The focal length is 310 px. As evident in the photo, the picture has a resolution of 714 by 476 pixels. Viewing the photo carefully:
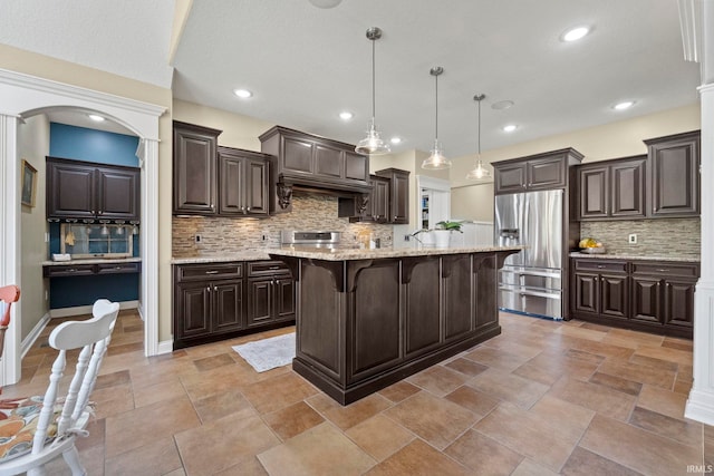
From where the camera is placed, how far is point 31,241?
3.49 m

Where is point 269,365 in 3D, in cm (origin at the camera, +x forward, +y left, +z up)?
(288, 81, -117)

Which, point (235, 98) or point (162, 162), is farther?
point (235, 98)

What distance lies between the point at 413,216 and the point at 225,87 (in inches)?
153

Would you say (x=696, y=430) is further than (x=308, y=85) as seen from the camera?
No

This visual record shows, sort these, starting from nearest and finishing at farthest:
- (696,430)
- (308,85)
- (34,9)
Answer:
(696,430)
(34,9)
(308,85)

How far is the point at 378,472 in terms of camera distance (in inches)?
62.3

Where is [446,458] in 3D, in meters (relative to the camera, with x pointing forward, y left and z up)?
(1.68, -0.48, -1.19)

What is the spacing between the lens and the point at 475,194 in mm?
6438

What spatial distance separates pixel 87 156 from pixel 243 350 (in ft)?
13.1

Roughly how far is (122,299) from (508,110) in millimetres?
6501

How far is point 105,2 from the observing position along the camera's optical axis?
101 inches

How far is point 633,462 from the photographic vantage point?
5.41 feet

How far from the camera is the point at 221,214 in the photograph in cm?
388

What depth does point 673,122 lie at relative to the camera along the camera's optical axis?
4.16 m

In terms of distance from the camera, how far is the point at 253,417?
2.07 m

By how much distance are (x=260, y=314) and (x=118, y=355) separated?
141 centimetres

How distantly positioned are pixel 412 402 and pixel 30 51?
4146mm

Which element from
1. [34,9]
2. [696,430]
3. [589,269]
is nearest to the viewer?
[696,430]

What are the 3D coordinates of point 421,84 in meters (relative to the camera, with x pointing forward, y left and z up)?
(3.51, -0.72, 1.73)

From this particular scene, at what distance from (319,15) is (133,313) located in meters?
4.95

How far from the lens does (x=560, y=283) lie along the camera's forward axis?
14.8 ft

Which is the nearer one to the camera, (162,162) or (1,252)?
(1,252)
